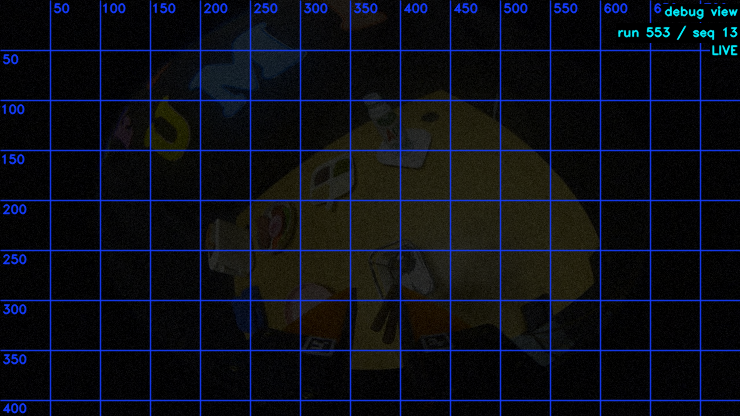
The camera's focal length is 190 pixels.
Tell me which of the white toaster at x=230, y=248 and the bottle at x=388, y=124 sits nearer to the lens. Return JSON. {"estimate": "bottle"}
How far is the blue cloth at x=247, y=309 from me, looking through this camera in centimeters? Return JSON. {"estimate_cm": 41.6}
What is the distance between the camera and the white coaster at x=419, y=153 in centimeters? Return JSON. {"estimate_cm": 44.2}
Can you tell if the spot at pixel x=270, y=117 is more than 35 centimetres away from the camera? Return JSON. {"estimate": true}
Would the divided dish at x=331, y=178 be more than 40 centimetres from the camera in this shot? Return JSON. {"estimate": true}
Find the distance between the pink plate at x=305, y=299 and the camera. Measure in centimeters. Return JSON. {"estimate_cm": 40.2}
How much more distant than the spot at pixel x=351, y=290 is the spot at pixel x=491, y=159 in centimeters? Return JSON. {"estimate_cm": 21.8}
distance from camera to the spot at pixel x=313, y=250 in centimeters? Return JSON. {"estimate_cm": 47.4}
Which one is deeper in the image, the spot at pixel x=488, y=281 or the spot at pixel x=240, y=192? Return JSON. {"estimate": "spot at pixel x=240, y=192"}
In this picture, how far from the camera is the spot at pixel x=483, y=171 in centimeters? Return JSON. {"estimate_cm": 35.3}
